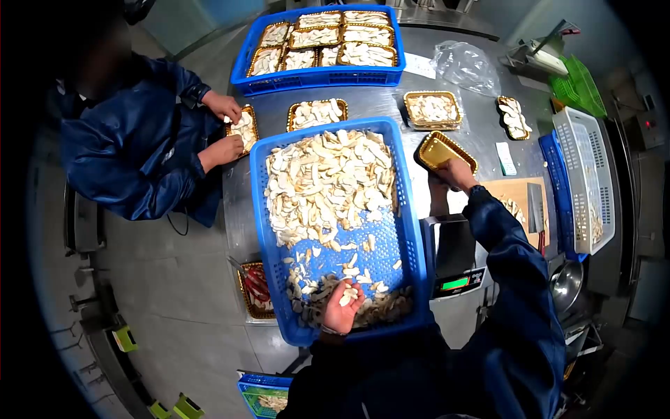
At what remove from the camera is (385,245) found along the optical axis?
0.61 meters

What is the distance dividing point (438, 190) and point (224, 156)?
0.64m

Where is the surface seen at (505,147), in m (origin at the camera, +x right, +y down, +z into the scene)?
(0.576, -0.231, 0.621)

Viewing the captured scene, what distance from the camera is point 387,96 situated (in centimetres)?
63.8

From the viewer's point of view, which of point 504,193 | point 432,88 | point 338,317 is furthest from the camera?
point 432,88

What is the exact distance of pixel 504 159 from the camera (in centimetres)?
61.9

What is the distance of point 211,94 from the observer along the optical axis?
0.52 m

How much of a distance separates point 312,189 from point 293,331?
41.1 cm

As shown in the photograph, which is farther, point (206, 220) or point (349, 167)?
point (206, 220)

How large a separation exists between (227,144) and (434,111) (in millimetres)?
642

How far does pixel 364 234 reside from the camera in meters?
0.61

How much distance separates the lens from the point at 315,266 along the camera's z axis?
0.61 metres

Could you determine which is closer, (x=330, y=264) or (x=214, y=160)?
(x=214, y=160)

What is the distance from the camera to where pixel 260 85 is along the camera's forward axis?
2.022 ft

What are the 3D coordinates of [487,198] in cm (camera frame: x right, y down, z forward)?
(30.2, -2.4, 40.5)

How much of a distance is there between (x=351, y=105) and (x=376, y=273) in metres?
0.54

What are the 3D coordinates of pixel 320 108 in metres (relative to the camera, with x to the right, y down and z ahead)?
(-0.096, -0.317, 0.618)

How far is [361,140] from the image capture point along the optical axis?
1.881 feet

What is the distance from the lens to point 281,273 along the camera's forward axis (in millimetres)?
568

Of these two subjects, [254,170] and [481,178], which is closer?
[254,170]

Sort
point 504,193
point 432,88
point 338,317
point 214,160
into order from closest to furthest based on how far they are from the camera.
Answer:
point 338,317 → point 214,160 → point 504,193 → point 432,88

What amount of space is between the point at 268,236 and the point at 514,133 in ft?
3.00

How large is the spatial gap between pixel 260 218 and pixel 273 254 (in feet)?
0.37
